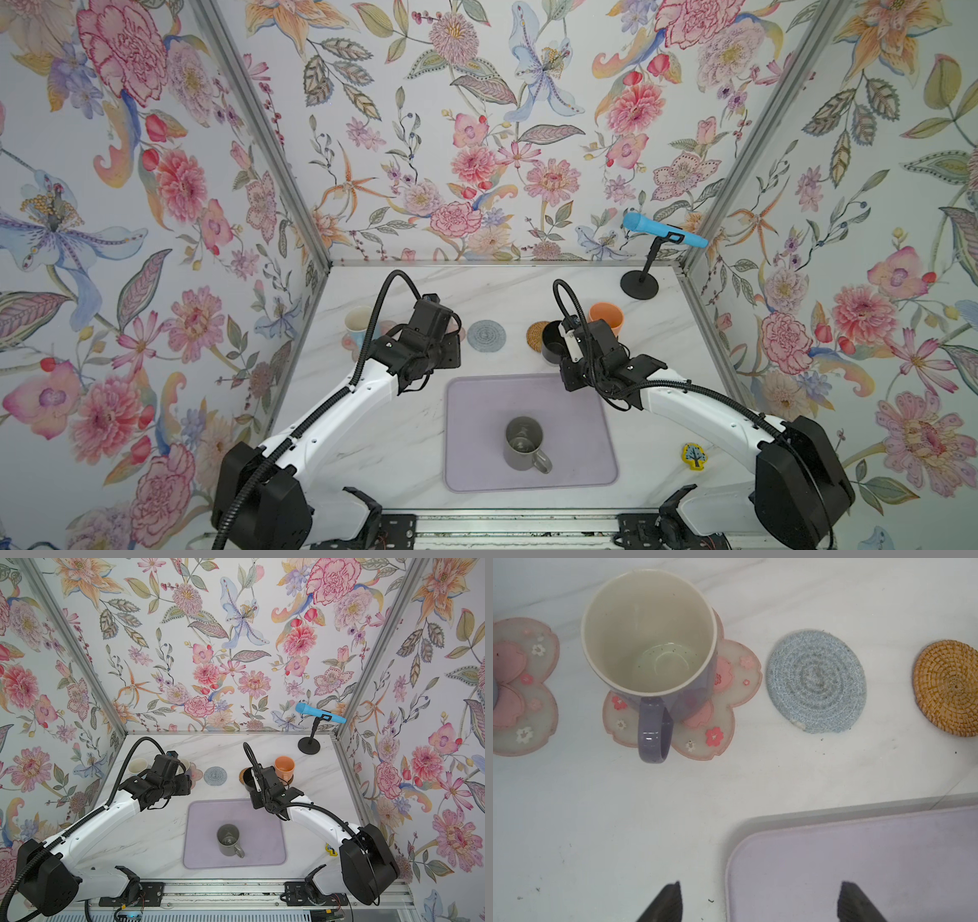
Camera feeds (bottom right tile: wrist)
Hey, is the bare woven coaster at column 956, row 688 within 20 cm of your fingertips right now? (Y/N) N
